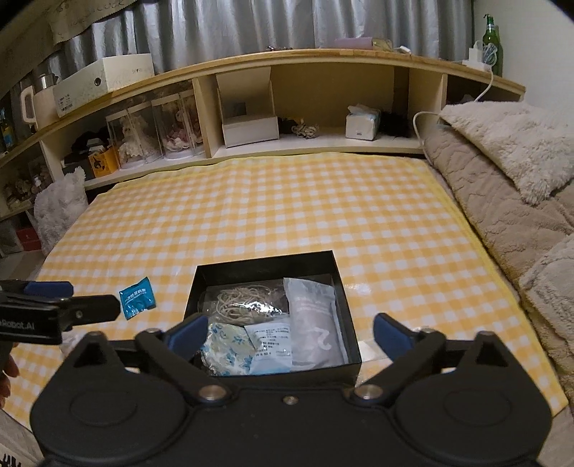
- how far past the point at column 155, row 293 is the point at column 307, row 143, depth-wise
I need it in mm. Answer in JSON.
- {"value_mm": 338}
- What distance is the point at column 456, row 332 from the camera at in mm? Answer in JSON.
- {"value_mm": 308}
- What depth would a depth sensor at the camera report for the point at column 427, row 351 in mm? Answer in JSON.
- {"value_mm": 73}
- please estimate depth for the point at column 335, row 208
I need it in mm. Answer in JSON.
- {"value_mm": 537}
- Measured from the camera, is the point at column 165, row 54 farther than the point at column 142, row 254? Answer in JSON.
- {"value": true}
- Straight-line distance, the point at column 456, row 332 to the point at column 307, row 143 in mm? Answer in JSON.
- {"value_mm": 639}
